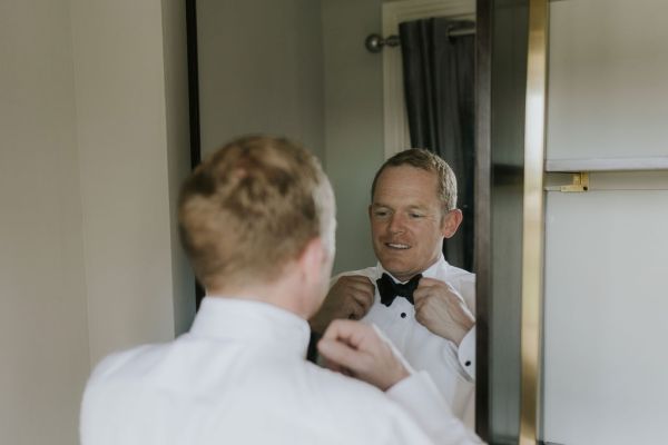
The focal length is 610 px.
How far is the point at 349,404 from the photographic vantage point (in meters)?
0.66

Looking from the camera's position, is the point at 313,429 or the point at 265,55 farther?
the point at 265,55

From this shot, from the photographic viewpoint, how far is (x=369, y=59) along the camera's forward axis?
121cm

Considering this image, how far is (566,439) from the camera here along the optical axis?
1.39 m

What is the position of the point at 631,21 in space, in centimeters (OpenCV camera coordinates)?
(61, -41, 124)

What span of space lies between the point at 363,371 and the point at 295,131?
0.61 metres

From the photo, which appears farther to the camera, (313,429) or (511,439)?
(511,439)

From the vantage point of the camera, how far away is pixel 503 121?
1052 millimetres

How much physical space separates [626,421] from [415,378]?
0.80 meters

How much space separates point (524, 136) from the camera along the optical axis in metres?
1.22

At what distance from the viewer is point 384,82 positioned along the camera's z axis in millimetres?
1195

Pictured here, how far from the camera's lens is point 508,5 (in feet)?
3.45

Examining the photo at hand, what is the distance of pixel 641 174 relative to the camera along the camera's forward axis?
4.20ft

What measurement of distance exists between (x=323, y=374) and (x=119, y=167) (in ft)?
2.63

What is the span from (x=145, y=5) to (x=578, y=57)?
0.90 meters

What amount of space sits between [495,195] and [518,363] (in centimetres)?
41

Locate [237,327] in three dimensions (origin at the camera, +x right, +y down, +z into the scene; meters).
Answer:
(-0.11, 0.12, 0.70)

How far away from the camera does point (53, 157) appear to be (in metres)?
1.26

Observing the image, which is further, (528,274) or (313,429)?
(528,274)

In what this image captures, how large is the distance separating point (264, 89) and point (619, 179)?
78cm

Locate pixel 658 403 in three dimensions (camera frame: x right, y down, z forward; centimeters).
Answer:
(70, 39, 132)
